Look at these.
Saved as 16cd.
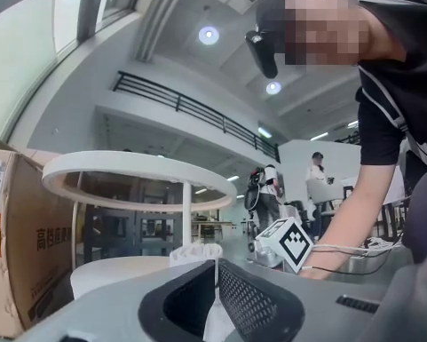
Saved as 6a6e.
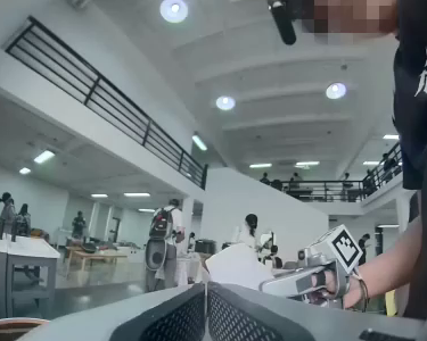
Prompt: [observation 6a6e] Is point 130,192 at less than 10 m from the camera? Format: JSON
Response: {"value": true}

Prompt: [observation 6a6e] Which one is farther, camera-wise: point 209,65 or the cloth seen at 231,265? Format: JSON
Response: {"value": "point 209,65"}

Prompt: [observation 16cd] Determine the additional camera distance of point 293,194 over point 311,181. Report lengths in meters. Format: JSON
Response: {"value_m": 3.23}

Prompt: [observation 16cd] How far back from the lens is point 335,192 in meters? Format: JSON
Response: {"value_m": 0.99}

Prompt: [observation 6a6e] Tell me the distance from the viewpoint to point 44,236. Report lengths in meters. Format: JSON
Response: {"value_m": 4.07}

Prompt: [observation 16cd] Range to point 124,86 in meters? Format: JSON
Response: {"value_m": 2.70}

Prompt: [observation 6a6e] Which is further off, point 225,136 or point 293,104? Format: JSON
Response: {"value": "point 225,136"}

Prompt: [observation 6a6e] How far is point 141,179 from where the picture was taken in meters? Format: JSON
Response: {"value_m": 4.70}

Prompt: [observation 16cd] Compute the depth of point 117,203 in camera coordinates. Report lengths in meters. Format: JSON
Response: {"value_m": 0.57}

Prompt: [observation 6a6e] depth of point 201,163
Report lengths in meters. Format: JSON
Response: {"value_m": 6.74}

